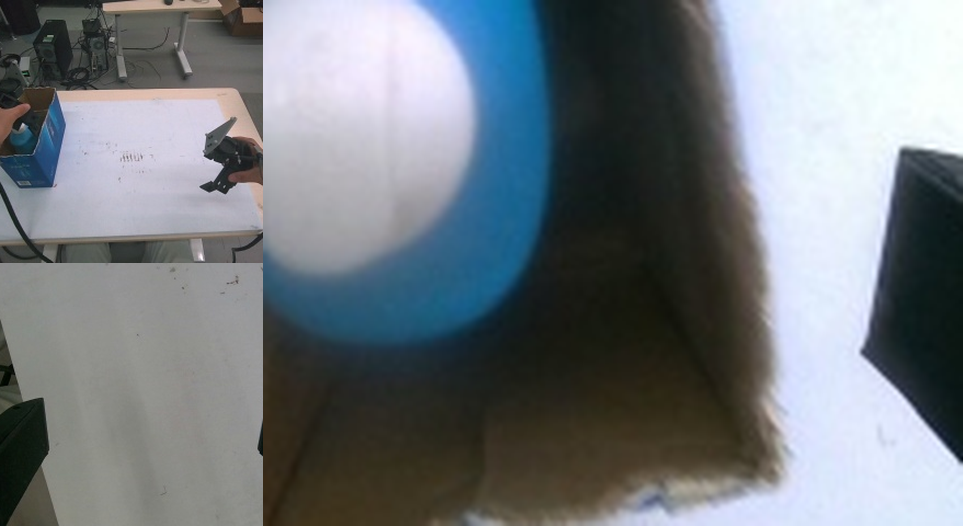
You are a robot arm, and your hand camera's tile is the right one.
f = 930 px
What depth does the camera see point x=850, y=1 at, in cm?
30
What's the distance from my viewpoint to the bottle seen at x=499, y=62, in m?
0.12
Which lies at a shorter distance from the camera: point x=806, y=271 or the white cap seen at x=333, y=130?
white cap seen at x=333, y=130
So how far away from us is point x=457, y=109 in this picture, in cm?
10
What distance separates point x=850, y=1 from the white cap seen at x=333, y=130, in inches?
9
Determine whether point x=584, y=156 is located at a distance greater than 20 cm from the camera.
yes
